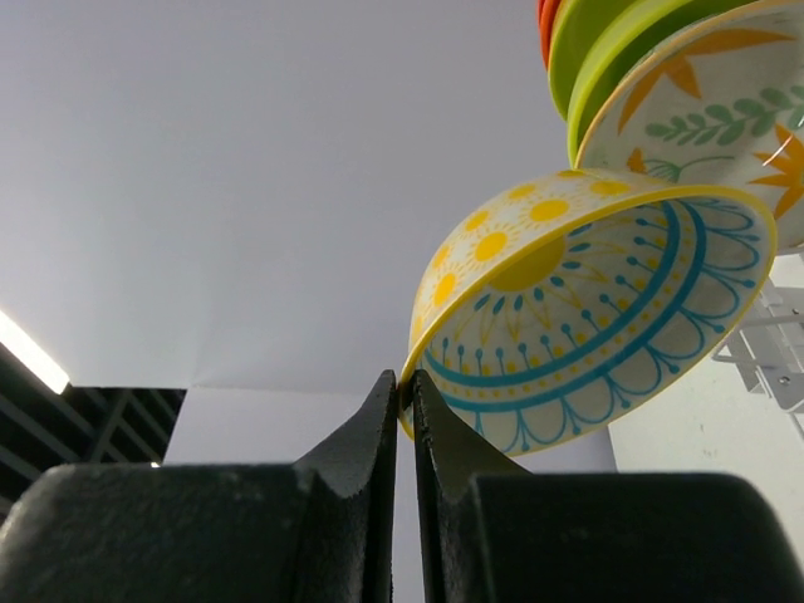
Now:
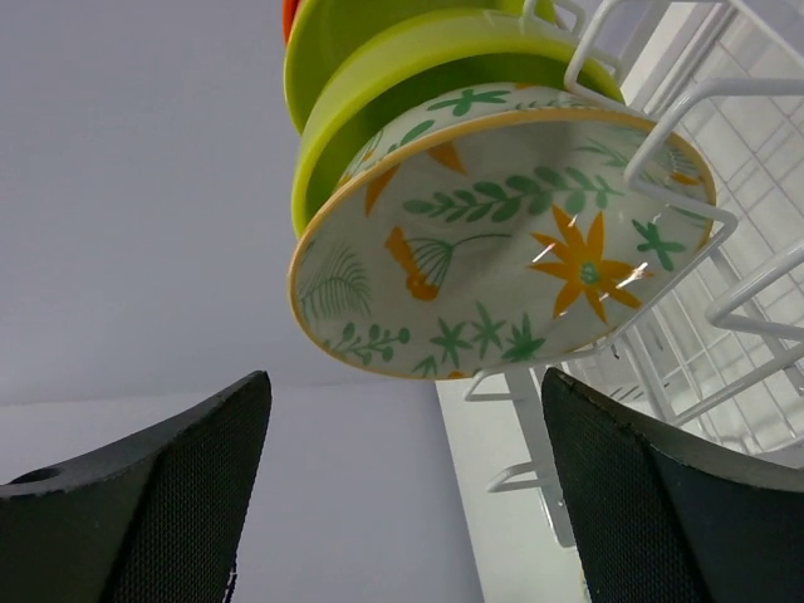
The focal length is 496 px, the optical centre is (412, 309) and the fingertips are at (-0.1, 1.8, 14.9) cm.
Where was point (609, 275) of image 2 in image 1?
out of view
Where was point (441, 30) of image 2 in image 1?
out of view
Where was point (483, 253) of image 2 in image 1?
[707, 172]
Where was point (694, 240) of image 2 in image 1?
out of view
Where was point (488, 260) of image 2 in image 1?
[711, 178]
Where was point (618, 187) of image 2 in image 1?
out of view
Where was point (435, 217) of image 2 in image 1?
[669, 141]
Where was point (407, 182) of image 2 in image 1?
[651, 106]
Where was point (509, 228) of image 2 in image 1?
[732, 150]
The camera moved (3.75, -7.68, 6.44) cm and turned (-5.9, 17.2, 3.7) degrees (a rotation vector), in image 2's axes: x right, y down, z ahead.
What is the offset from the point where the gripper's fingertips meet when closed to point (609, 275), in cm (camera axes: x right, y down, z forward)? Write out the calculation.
Same point in image 1: out of view, so can't triangulate
Depth by eye ≈ 17.6 cm
Right of the camera = (x − centre x) × depth ÷ focal length = (609 − 412) × 17.6 ÷ 496 = 7.0 cm
Down from the camera = (y − centre y) × depth ÷ focal length = (275 − 309) × 17.6 ÷ 496 = -1.2 cm
From the fingertips = (right, down, depth) − fingertips = (7.0, -1.2, 17.6) − (-0.1, 1.8, 14.9) = (7.1, -3.0, 2.7) cm
Between the fingers? no
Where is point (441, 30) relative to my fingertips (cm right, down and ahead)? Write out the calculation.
Same point in image 1: out of view, so can't triangulate
Depth by eye ≈ 13.7 cm
Right of the camera = (x − centre x) × depth ÷ focal length = (441 − 412) × 13.7 ÷ 496 = 0.8 cm
Down from the camera = (y − centre y) × depth ÷ focal length = (30 − 309) × 13.7 ÷ 496 = -7.7 cm
From the fingertips = (right, down, depth) − fingertips = (0.8, -7.7, 13.7) − (-0.1, 1.8, 14.9) = (0.9, -9.5, -1.2) cm
Between the fingers? no
